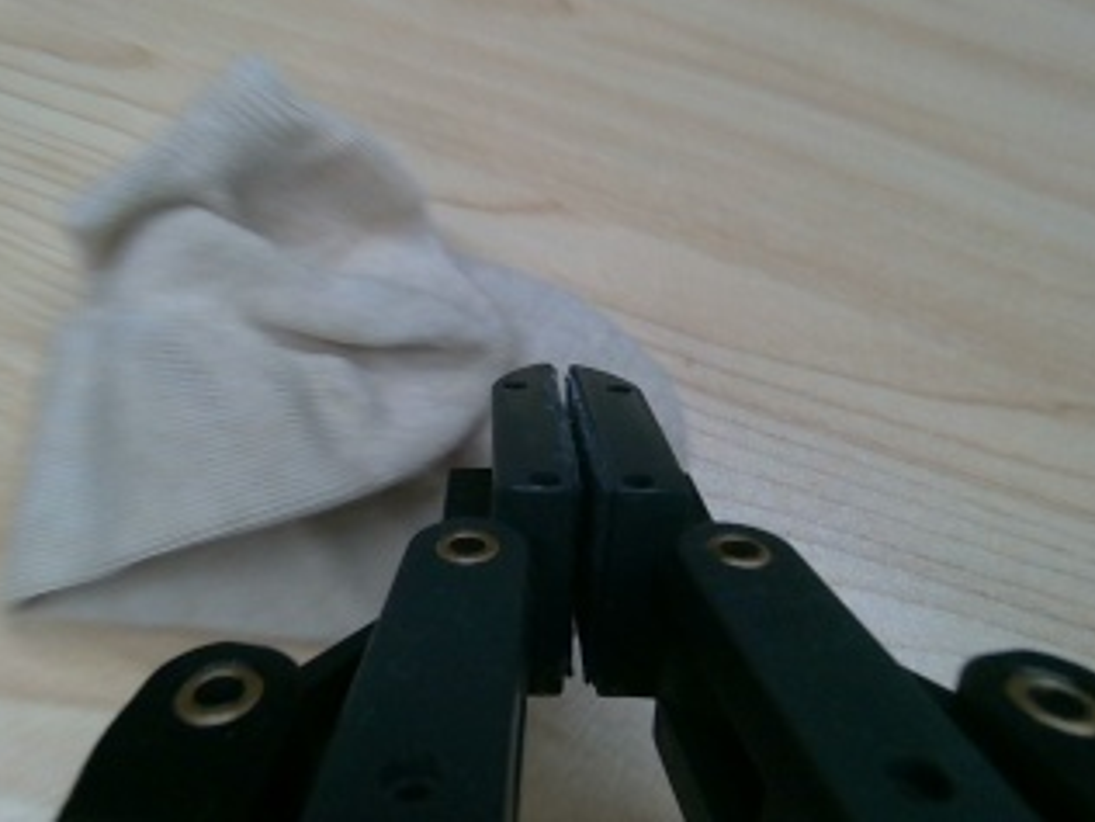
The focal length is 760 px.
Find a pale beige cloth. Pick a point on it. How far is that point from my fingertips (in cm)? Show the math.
Where the fingertips would meet: at (557, 449), depth ≈ 11.2 cm
Pale beige cloth: at (285, 345), depth ≈ 10.7 cm
Forward = object depth − fingertip depth = 10.7 − 11.2 = -0.5 cm
Right of the fingertips ≈ -3.9 cm
Down from the fingertips ≈ -1.5 cm
Distance = √(forward² + right² + down²) = √((-0.5)² + (-3.9)² + (-1.5)²) = 4.2 cm
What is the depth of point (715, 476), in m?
0.129
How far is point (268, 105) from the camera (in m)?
0.109
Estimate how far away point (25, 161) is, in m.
0.148
